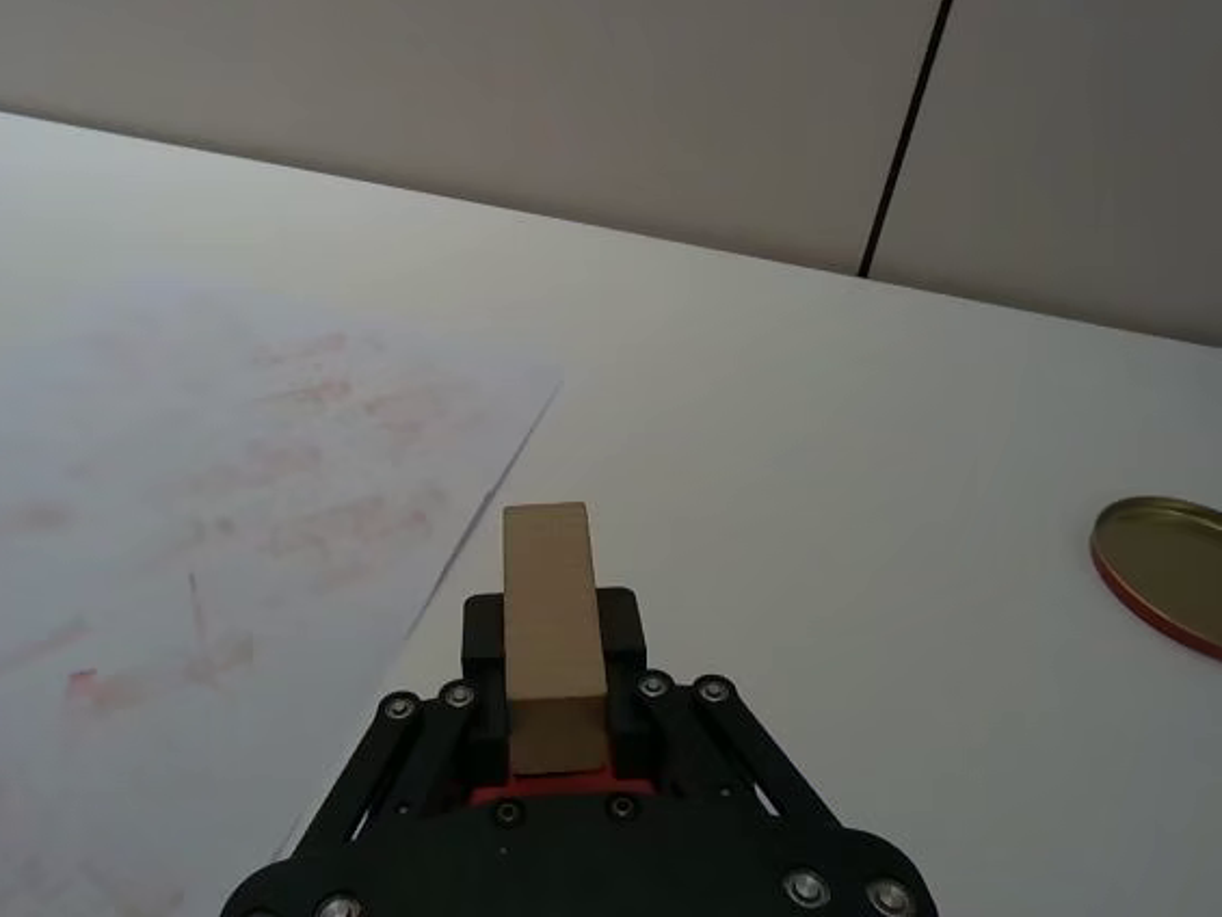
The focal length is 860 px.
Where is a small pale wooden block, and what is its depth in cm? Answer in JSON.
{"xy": [550, 626], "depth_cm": 15.9}
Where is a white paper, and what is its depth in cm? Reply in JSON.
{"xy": [117, 466], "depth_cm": 29.5}
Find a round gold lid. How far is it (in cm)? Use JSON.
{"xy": [1160, 567], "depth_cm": 27.6}
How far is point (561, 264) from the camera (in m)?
0.420
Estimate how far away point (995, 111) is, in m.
0.368
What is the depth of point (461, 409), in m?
0.330
